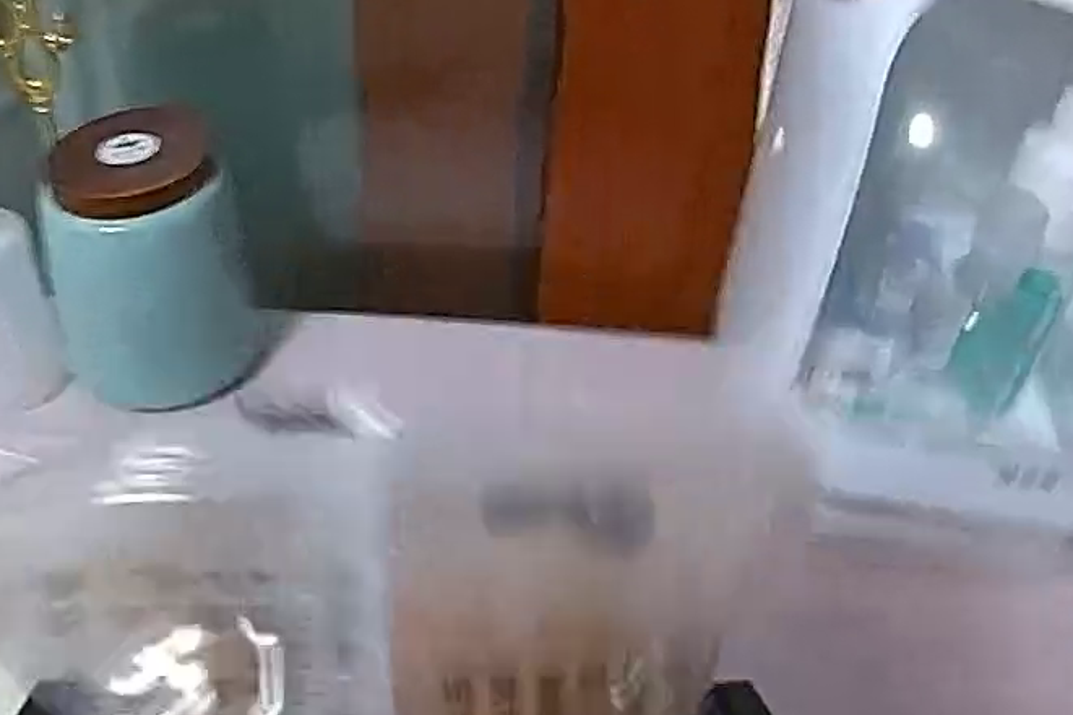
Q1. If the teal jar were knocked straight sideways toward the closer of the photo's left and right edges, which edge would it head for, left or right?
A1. left

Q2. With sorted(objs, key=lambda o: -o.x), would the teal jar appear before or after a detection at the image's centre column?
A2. after

